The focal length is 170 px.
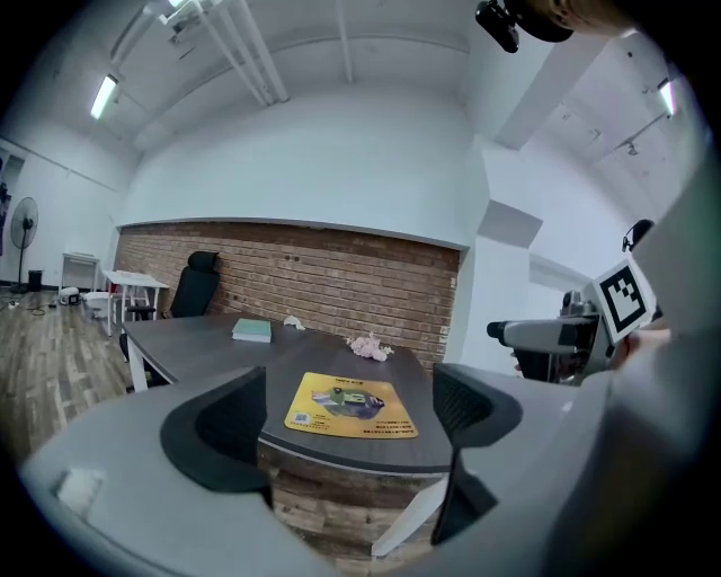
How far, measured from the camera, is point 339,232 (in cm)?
110.2

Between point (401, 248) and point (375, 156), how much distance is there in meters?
0.658

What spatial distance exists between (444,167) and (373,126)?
616 millimetres

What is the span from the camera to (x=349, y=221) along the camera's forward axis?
3.144 feet

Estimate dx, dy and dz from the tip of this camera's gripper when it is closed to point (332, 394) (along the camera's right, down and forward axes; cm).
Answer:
(-7.2, 24.9, 30.5)

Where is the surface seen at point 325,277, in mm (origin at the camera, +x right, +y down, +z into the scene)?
(-203, -45, 1084)

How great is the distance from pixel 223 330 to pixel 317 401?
609mm

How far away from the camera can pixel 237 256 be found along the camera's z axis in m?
1.158

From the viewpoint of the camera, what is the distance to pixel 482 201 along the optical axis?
752mm

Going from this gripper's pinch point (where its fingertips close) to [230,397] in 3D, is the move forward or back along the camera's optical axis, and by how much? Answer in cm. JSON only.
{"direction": "back", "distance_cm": 6.1}

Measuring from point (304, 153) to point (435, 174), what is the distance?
3.033ft

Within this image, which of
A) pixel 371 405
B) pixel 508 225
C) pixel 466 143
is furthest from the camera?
pixel 466 143

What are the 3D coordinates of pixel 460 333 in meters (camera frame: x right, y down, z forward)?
(0.587, 0.274, 0.856)

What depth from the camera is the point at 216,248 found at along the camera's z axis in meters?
1.185

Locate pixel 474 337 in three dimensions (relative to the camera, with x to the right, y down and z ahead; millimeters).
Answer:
(636, 284, 784)

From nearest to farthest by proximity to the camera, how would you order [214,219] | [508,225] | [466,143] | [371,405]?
[371,405]
[508,225]
[466,143]
[214,219]

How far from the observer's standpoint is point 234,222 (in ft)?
3.893

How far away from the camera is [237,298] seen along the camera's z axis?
1.129 m

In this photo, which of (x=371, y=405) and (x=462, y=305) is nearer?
(x=371, y=405)

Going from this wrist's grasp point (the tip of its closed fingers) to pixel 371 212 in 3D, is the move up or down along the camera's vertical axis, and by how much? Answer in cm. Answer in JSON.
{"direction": "up", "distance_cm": 48.0}

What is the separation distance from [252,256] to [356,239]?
2.550 feet

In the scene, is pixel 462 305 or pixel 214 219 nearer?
pixel 462 305

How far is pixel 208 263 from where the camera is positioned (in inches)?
40.59

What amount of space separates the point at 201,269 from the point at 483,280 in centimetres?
191.3

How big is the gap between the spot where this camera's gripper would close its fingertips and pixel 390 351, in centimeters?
68.9

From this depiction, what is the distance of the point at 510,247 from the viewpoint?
0.807 metres

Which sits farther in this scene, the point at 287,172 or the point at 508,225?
the point at 287,172
